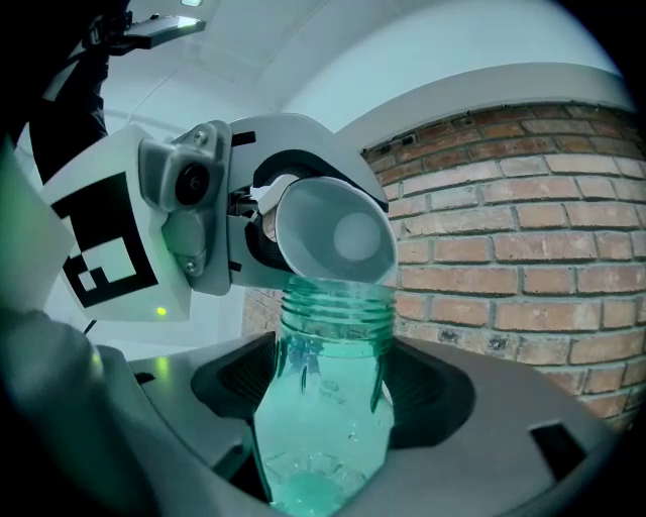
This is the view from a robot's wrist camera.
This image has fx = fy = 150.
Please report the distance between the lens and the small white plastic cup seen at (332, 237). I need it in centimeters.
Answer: Somewhere near 10.8 cm.
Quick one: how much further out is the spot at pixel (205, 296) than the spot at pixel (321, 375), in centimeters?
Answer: Depth difference is 91.0 cm.
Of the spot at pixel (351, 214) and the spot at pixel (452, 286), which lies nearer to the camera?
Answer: The spot at pixel (351, 214).
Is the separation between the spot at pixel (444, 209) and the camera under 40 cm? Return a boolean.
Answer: True
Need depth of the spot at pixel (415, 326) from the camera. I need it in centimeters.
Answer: 26.5 cm.
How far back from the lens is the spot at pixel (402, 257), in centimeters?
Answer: I'd say 31.7 cm.
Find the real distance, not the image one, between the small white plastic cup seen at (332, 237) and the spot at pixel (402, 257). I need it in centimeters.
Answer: Approximately 26.6 cm.
